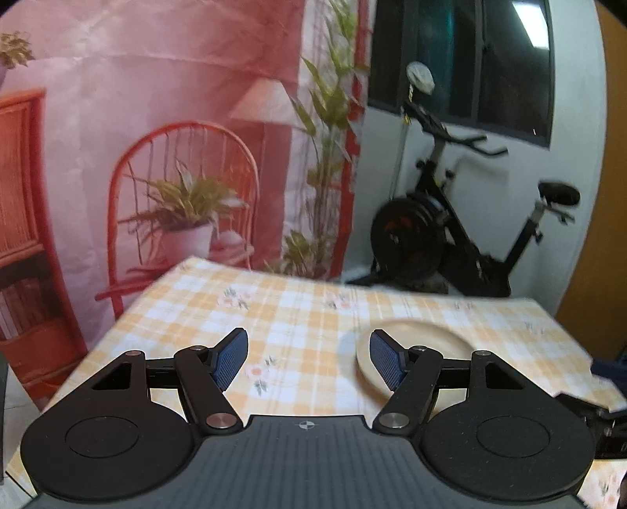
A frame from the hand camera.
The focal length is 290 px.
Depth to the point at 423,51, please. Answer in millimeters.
1517mm
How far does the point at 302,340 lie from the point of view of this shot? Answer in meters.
0.430m
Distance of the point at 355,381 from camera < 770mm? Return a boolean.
True
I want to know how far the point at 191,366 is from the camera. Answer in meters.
0.085m
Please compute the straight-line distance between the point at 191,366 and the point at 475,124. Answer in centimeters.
186.6cm
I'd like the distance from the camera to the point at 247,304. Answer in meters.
0.505m
